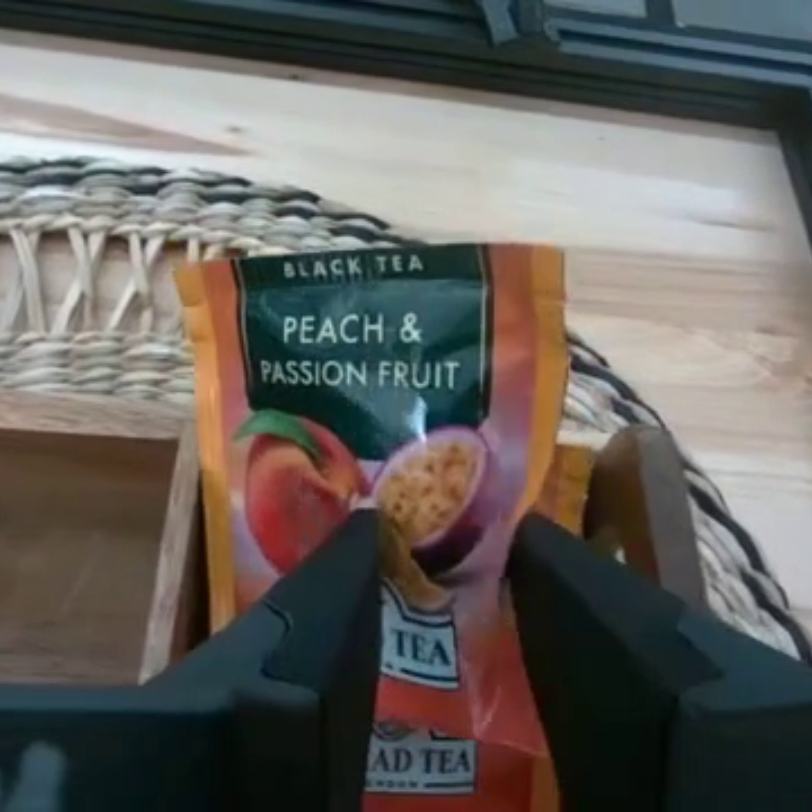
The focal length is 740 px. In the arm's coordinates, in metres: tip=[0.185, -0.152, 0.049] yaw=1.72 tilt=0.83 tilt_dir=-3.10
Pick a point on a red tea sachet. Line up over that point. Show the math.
Red tea sachet: pixel (375, 386)
Where the gripper would land: (448, 534)
Offset right in the picture ≈ -0.012 m
Offset up in the picture ≈ 0.019 m
Picture right, in the arm's axes = (cos(yaw), sin(yaw)) = (cos(1.72), sin(1.72)) = (-0.149, 0.989)
Picture up, in the arm's axes = (-sin(yaw), cos(yaw)) = (-0.989, -0.149)
Move = offset right * picture right + offset up * picture up = -0.012 * (-0.149, 0.989) + 0.019 * (-0.989, -0.149) = (-0.017, -0.015) m
Goal = tip + move = (0.185, -0.152) + (-0.017, -0.015) = (0.168, -0.167) m
Length of the move = sqrt((-0.017)^2 + (-0.015)^2) = 0.023 m
Lined up already (within 0.02 m)? 0.023 >= 0.02, so no
